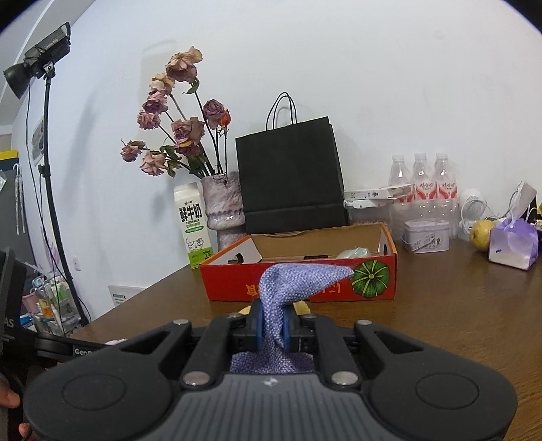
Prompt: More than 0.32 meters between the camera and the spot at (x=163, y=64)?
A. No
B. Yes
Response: B

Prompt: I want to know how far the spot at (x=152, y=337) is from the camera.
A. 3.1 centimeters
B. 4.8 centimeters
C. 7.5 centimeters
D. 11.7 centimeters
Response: C

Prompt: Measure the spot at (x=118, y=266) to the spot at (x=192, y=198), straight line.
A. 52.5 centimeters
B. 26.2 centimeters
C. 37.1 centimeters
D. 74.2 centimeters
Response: D

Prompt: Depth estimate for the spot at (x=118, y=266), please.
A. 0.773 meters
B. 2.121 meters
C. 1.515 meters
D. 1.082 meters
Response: D

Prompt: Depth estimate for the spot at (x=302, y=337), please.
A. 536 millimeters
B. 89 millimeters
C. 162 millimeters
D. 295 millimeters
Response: B

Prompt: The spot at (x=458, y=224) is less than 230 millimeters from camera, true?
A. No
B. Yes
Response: A

